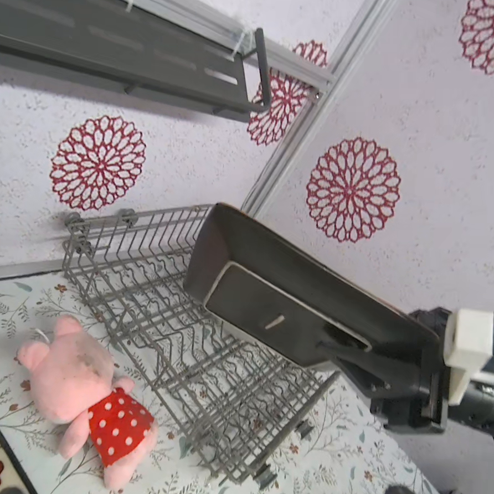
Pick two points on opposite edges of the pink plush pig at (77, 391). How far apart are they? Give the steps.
Physical span ~ 18.6 cm
Edge pixels: (41, 342), (135, 469)
Span in pixels = sqrt((135 - 41)**2 + (469 - 342)**2) = 158 px
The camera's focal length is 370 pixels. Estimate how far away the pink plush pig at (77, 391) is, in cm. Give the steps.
Distance from the camera = focal length * physical span / span in pixels = 370 * 18.6 / 158 = 43.6 cm
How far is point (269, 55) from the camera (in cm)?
62.0
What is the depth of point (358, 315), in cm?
29.8
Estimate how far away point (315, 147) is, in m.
0.863
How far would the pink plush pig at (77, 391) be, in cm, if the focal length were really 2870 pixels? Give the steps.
Distance from the camera = focal length * physical span / span in pixels = 2870 * 18.6 / 158 = 337.9 cm
